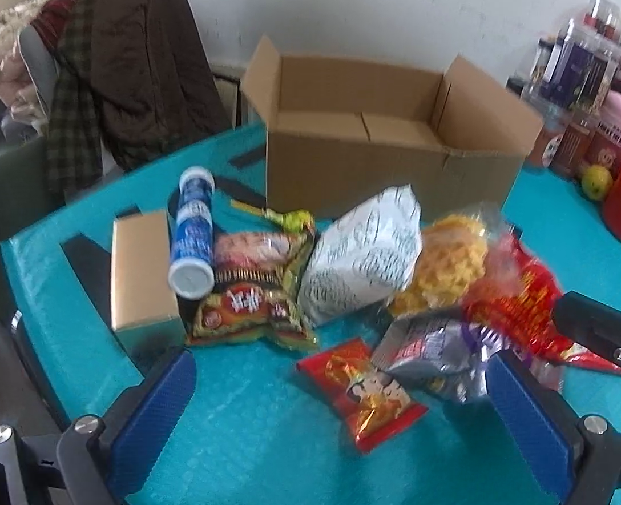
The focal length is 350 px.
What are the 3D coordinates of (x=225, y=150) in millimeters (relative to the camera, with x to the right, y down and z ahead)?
(-99, -116, 382)

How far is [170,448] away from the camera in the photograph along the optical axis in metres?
0.168

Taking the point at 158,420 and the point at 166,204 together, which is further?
the point at 166,204

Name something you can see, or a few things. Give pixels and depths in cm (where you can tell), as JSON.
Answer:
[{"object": "open corrugated cardboard box", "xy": [384, 146], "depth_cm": 25.1}, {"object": "blue-white cylindrical tube", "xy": [193, 232], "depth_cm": 22.1}, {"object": "chair", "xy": [1, 199]}]

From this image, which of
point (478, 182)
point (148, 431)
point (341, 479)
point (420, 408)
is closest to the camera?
point (148, 431)

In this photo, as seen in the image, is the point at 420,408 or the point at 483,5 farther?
the point at 483,5

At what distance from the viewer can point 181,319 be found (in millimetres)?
210

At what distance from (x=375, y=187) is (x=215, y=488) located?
24.8 centimetres

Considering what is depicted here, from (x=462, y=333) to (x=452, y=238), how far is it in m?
0.066

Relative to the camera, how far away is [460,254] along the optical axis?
210mm

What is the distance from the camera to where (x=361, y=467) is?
0.560 feet

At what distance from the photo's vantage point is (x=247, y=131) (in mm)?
420

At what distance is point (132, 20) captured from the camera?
0.590 m

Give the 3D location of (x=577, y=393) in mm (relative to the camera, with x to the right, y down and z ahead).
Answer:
(204, 111, 197)

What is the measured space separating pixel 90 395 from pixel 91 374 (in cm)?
1.5

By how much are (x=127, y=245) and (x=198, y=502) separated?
170mm

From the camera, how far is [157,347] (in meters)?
0.206

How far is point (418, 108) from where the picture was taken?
46.6 cm
